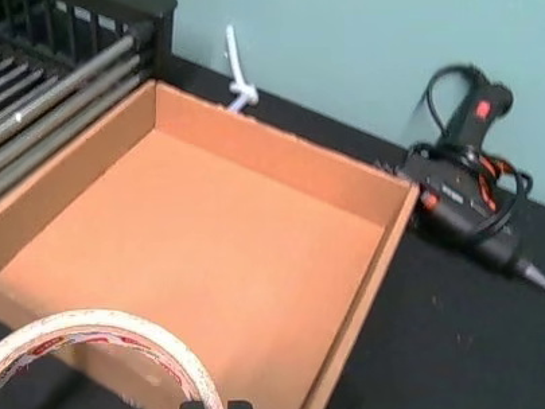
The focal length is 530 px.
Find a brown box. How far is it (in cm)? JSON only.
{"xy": [186, 215], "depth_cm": 35.1}
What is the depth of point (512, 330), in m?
0.310
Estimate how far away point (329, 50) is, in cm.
41.2
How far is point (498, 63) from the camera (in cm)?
35.6
